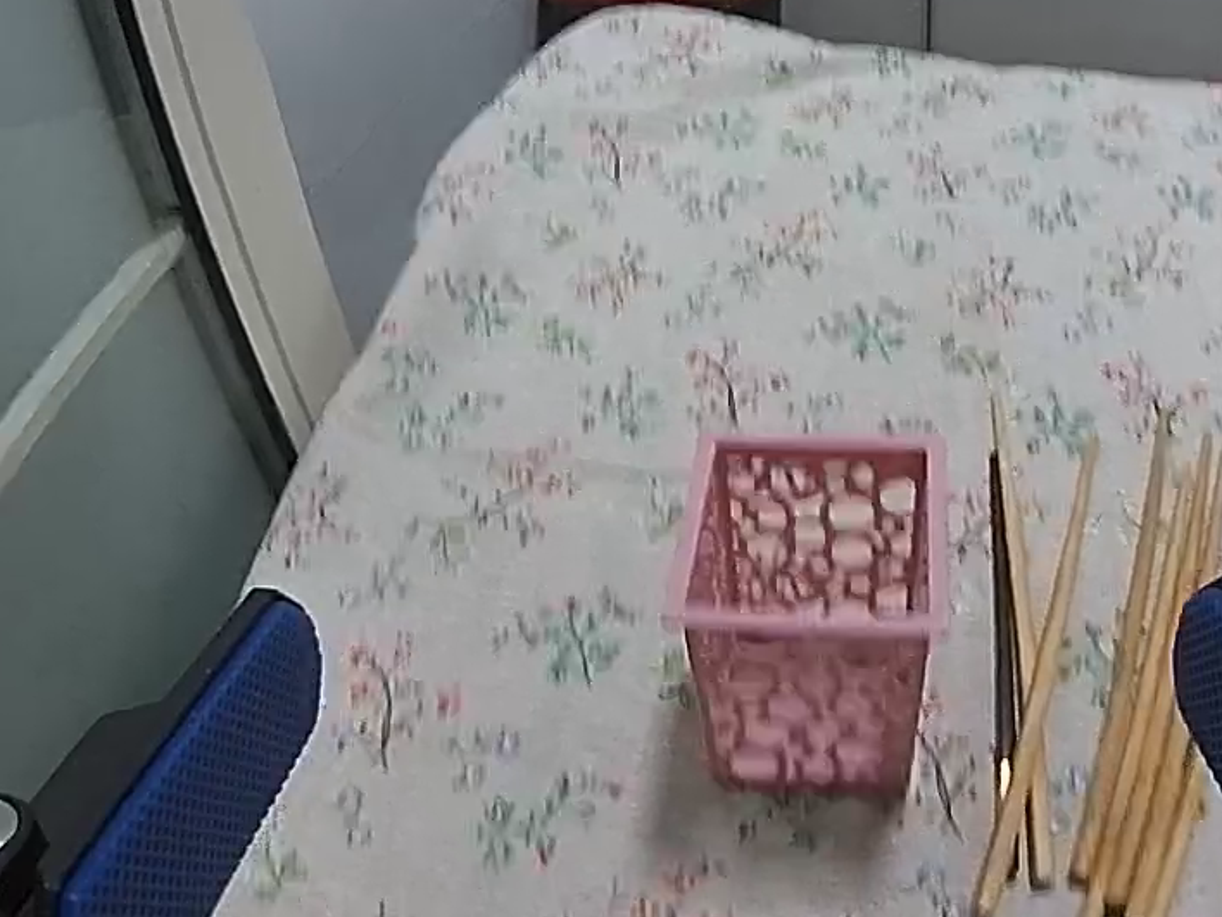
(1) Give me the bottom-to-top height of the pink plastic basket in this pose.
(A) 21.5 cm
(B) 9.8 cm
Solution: (B)
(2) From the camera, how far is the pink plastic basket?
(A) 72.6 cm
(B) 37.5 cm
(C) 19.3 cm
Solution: (B)
